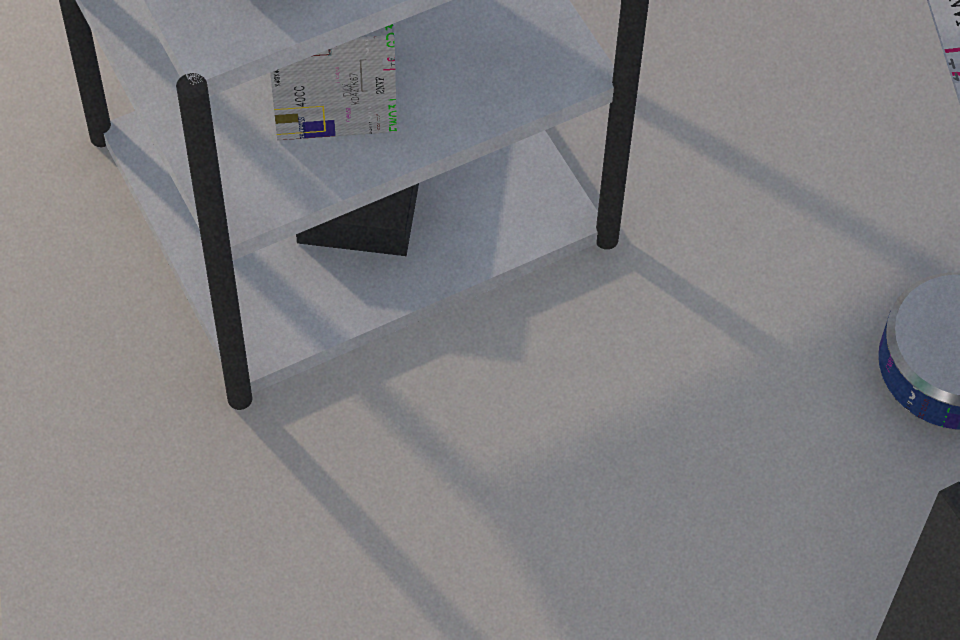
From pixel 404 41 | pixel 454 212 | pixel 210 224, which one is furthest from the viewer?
pixel 454 212

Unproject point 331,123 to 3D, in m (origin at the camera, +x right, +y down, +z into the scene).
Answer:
(-0.075, -0.099, 1.147)

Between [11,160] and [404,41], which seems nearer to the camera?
[404,41]

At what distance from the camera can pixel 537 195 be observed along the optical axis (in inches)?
51.46

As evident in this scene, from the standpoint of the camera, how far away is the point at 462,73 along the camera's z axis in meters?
1.180

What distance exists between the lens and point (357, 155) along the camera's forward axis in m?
1.152

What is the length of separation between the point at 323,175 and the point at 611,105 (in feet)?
0.523

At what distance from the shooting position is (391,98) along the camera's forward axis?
113.4 cm

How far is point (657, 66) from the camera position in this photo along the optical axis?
1371mm

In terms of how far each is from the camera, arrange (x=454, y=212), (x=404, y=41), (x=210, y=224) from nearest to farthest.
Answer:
(x=210, y=224) < (x=404, y=41) < (x=454, y=212)

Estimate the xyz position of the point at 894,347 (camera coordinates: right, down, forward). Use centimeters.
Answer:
(22.5, 1.5, 123.5)

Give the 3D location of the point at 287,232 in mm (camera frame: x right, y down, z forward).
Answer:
(-96, -44, 1138)

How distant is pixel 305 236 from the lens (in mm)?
1279

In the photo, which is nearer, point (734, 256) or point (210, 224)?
point (210, 224)

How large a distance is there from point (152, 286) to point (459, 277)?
0.570ft

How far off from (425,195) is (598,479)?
0.654 feet

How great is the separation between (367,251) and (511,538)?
18.9 cm

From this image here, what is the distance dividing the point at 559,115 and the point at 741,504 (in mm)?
233

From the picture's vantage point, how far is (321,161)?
115.0 centimetres

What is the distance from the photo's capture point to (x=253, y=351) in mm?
1251

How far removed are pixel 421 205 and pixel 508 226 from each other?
5.2 cm

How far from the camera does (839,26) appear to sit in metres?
1.389
